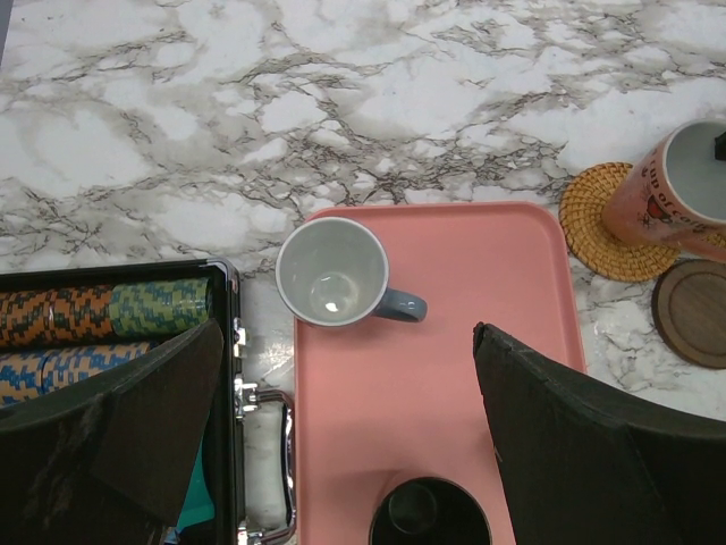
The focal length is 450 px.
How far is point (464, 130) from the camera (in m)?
0.40
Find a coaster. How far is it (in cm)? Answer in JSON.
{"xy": [689, 294], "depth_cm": 36.0}
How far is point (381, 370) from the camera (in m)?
0.34
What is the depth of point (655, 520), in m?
0.06
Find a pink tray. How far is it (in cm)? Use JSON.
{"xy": [389, 403], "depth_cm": 33.6}
